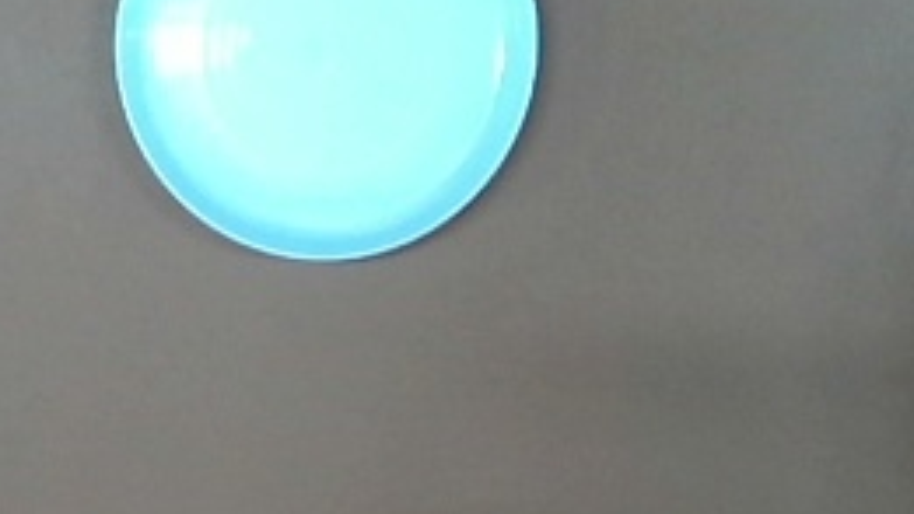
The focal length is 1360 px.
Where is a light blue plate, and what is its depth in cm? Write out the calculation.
Pixel: (323, 8)
Edge pixels: (117, 41), (537, 41)
Size in pixels = 537 − 117 = 420 px
Physical size ≈ 18.5 cm
Distance from the camera = focal length × physical size ÷ size in pixels = 1360 × 18.5 ÷ 420 = 59.9 cm
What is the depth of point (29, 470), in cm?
65.7
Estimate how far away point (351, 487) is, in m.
0.652
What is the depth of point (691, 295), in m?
0.627
